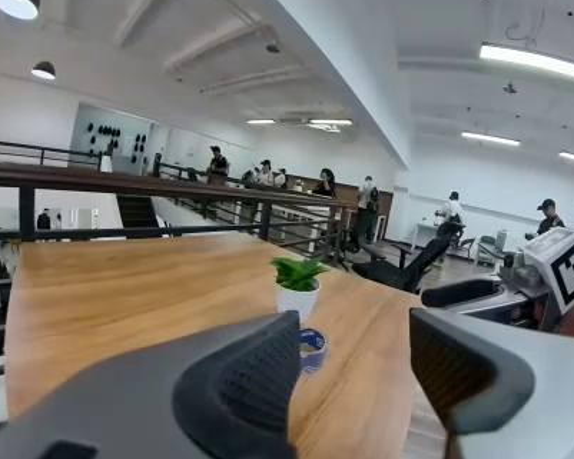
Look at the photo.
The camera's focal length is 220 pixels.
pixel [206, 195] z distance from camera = 112.3 cm
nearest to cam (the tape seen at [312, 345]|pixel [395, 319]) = The tape seen at [312, 345]
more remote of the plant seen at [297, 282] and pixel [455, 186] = Pixel [455, 186]
